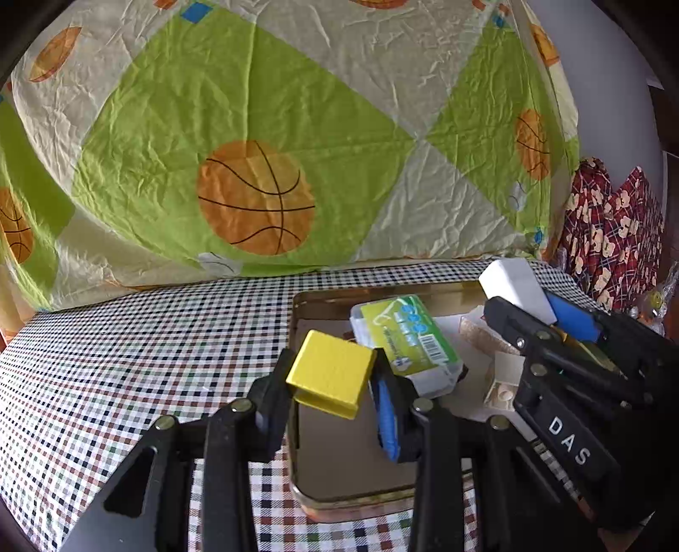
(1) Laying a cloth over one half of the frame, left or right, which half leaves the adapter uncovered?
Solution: Left
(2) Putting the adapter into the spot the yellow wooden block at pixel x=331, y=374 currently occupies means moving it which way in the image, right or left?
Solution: Left
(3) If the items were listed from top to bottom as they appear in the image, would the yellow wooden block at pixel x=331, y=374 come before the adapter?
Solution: No
